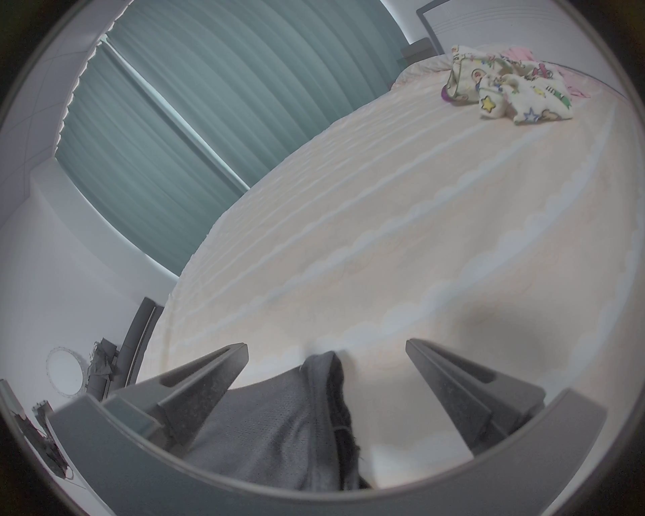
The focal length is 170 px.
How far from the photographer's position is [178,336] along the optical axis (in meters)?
0.298

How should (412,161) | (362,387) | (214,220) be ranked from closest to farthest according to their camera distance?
(362,387) < (412,161) < (214,220)

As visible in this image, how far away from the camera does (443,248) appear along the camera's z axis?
0.339 feet

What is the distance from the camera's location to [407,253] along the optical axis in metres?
0.119

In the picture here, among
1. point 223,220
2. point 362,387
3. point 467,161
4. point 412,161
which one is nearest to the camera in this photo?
point 362,387

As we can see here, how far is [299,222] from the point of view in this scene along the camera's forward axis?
0.837 ft

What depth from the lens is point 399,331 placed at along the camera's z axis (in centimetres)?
9.2

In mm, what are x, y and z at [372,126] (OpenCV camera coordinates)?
(133, -342, 378)

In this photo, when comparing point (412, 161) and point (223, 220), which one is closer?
point (412, 161)

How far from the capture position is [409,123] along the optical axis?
26.4 cm

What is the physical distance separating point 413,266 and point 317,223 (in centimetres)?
14.0

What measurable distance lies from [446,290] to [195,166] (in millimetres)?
1751

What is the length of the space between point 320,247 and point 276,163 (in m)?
1.382

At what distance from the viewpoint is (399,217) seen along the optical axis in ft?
0.473

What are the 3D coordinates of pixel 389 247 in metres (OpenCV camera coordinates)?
(0.054, -0.009, 0.132)

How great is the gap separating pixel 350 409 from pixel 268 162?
1.537 metres

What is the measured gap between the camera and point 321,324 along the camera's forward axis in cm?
12.7

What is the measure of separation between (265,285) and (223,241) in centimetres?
41.6

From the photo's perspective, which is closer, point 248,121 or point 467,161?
point 467,161

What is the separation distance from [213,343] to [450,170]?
35.0 centimetres

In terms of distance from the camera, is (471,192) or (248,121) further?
(248,121)

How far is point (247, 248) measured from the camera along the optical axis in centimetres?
33.0

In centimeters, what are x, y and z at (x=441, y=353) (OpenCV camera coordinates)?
(5.4, 4.3, 6.3)
